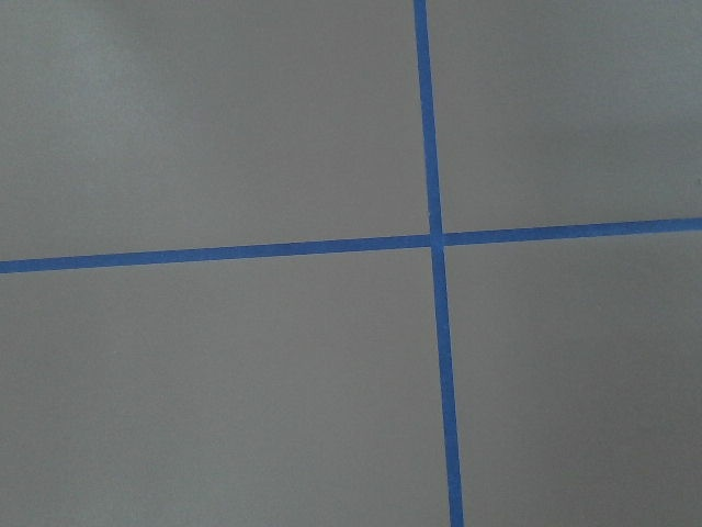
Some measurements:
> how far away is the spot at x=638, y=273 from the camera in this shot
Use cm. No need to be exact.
Looks like 39 centimeters.
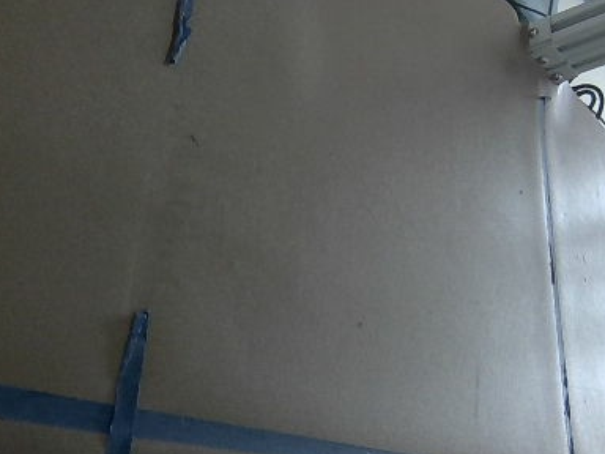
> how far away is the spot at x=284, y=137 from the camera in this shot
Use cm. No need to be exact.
Looks like 35 centimeters.
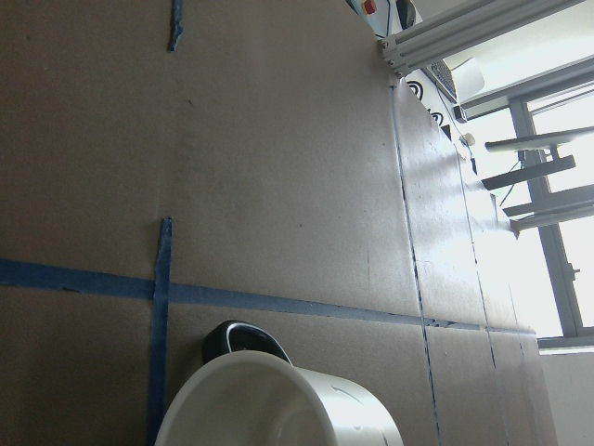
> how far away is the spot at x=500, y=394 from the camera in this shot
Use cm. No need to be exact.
Looks like 81 centimeters.
